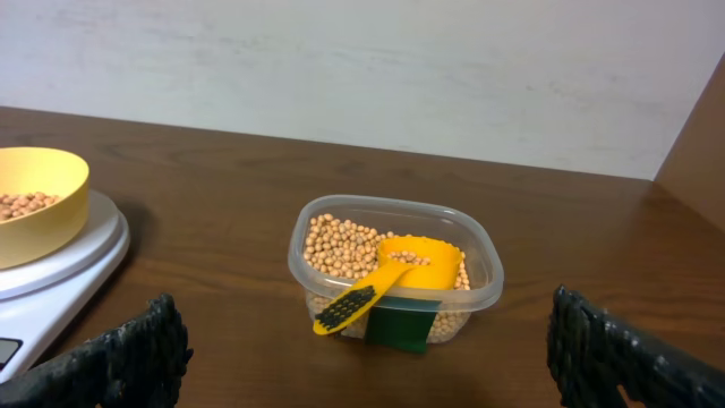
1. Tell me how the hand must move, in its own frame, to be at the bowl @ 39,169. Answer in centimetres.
27.4 to the left, then 3.2 down, then 21.9 forward
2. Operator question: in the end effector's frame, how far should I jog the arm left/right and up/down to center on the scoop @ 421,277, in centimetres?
4.4 to the right, then 8.7 down
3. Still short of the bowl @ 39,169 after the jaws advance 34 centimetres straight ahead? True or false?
False.
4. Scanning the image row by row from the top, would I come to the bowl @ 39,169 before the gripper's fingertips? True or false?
True.
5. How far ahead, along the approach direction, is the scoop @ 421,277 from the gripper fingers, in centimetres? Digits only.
14.6
